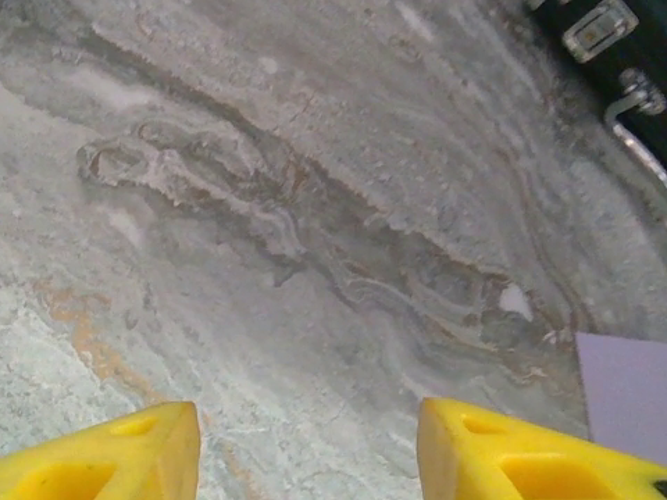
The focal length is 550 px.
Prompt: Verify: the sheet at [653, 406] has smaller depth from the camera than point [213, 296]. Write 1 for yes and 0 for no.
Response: 0

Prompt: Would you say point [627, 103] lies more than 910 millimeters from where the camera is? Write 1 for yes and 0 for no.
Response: 0

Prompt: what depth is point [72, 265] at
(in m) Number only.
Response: 0.203

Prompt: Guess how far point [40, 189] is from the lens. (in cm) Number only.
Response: 20.6

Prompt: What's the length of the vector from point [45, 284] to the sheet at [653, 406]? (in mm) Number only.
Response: 319

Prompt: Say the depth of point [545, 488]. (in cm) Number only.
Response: 7.5

